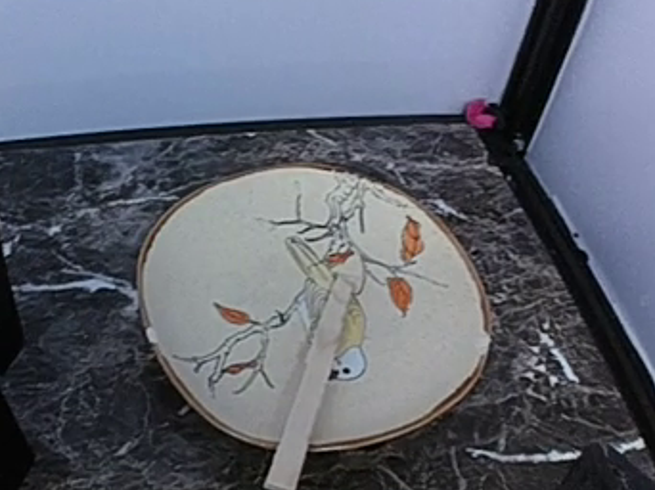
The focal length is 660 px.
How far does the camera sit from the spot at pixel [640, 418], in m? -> About 0.390m.
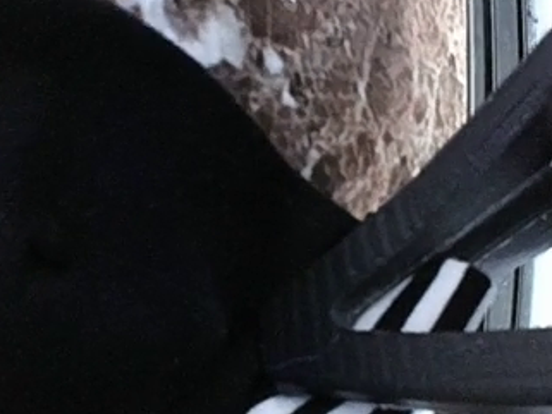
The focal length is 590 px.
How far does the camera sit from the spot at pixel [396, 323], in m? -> About 0.088m.
